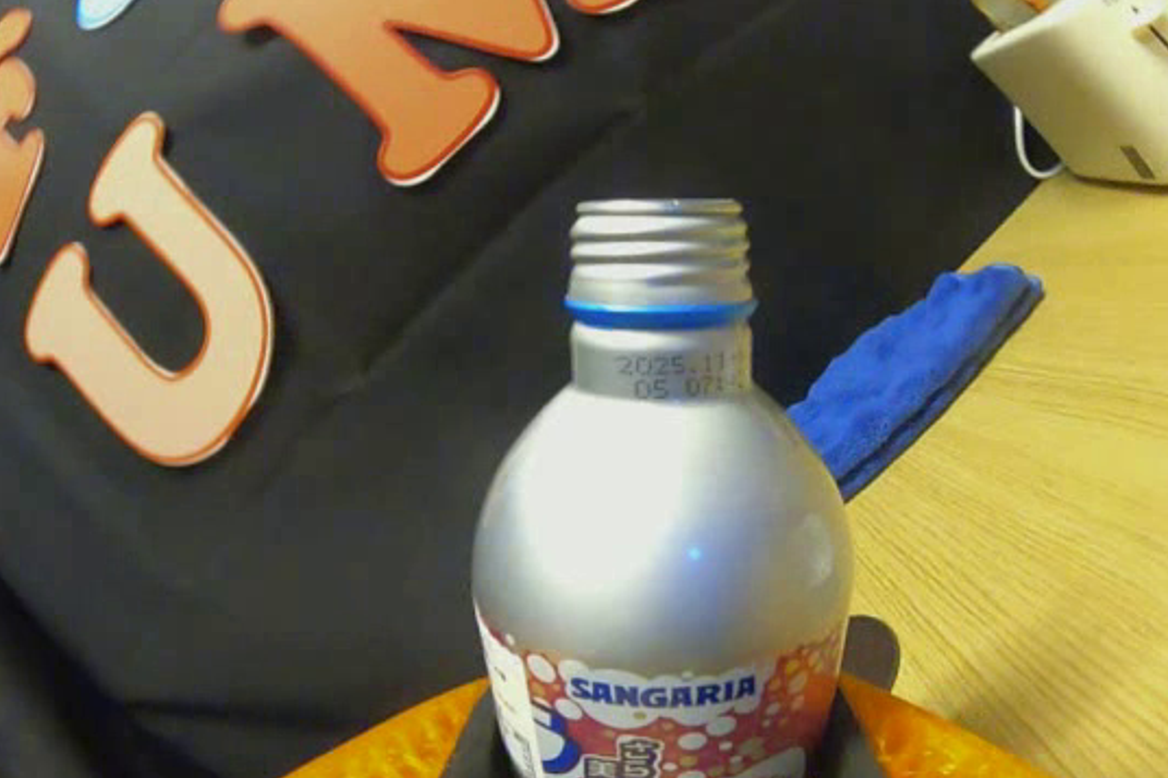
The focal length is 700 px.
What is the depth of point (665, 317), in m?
0.093
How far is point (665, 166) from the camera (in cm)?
50.2
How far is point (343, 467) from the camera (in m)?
0.551
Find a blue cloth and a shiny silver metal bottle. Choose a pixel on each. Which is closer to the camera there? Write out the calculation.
Blue cloth: at (894, 380), depth ≈ 42.1 cm
Shiny silver metal bottle: at (661, 543), depth ≈ 9.0 cm
Depths: 9.0 < 42.1
Answer: shiny silver metal bottle
